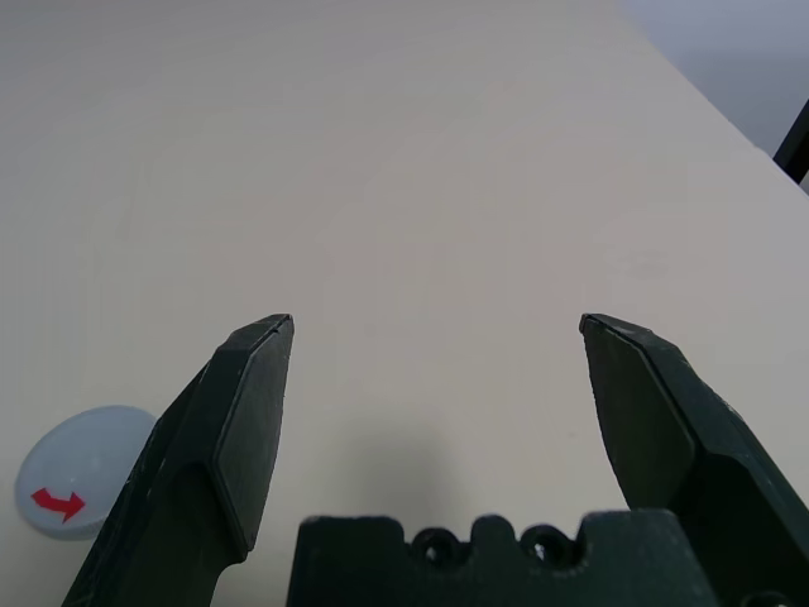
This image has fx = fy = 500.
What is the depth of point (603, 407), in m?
0.11
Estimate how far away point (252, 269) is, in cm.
26.9
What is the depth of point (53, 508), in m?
0.17
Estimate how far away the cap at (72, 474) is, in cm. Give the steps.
True span ≈ 4.9 cm
Opposite edges: (44, 532), (106, 406)
Span in the image = √((106 − 44)² + (532 − 406)²) = 140 px
Depth = focal length × true span / span in the image = 500 × 4.9 / 140 = 17.5 cm
